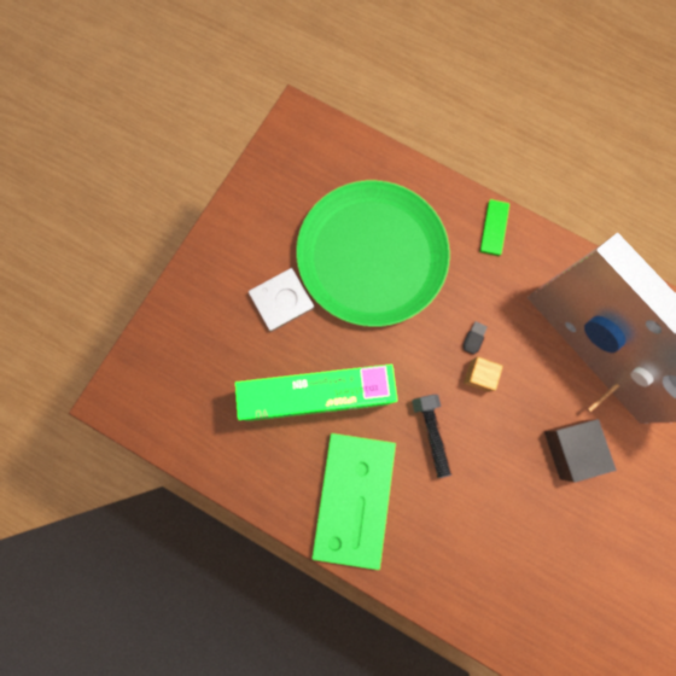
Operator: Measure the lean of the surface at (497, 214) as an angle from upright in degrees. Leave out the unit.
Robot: 90
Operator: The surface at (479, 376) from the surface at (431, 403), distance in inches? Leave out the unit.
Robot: 3
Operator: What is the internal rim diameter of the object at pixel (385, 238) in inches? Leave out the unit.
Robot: 8
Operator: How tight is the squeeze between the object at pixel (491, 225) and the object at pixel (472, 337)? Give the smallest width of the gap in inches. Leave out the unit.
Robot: 4
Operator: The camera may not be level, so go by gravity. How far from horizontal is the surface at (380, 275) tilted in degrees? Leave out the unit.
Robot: 0
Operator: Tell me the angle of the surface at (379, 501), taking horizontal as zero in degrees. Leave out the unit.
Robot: 0
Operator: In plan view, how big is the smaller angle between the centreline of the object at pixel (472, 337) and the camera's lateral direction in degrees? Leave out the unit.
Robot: 65
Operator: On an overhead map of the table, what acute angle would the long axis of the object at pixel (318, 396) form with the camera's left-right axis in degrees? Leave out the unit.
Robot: 7
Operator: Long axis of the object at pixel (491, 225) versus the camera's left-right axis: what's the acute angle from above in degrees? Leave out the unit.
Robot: 78
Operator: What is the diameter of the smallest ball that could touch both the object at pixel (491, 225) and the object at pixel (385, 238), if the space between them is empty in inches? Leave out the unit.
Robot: 2
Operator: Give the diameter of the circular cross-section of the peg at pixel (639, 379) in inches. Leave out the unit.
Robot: 1
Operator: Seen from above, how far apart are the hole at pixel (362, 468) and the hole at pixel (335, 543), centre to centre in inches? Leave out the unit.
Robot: 4
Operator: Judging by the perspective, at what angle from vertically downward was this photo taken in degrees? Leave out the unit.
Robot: 11
